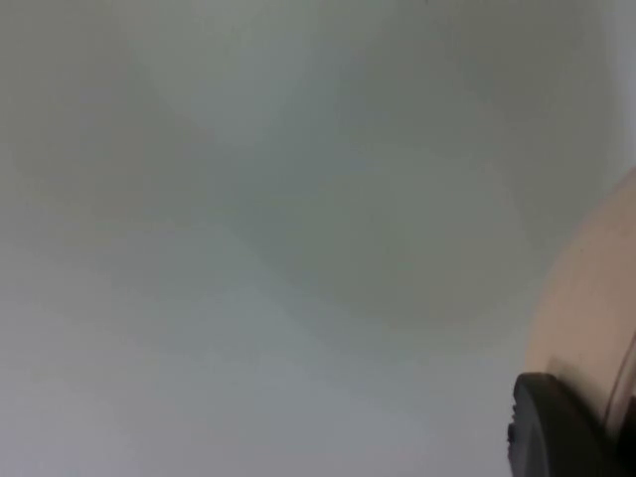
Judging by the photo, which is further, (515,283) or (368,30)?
(515,283)

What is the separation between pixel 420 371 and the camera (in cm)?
24.9

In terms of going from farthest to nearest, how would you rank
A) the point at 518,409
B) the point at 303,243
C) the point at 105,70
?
the point at 303,243 > the point at 105,70 > the point at 518,409

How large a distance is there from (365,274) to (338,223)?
0.076 feet

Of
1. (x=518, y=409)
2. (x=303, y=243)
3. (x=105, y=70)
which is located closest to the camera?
(x=518, y=409)

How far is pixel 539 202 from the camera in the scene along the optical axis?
243 millimetres

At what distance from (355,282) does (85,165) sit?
106 mm

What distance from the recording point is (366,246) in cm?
23.5

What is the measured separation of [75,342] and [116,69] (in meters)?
0.098

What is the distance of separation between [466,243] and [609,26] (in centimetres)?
9.8

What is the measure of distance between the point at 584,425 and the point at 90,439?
0.191m

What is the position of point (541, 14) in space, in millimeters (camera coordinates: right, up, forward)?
(81, 87, 228)

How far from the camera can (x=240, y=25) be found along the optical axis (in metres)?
0.211

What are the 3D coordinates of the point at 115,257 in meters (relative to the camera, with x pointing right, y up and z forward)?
(-0.074, -0.003, 0.219)

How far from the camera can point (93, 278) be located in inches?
8.63

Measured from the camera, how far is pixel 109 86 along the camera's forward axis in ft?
0.669

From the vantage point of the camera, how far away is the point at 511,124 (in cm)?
23.4

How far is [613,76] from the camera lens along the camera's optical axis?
23.7cm

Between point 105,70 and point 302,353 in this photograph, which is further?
point 302,353

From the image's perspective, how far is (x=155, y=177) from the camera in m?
0.214

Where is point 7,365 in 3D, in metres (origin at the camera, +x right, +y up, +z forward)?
(-0.112, -0.041, 0.220)

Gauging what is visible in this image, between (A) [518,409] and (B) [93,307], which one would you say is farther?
(B) [93,307]

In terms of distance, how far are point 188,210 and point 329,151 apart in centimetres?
5.6
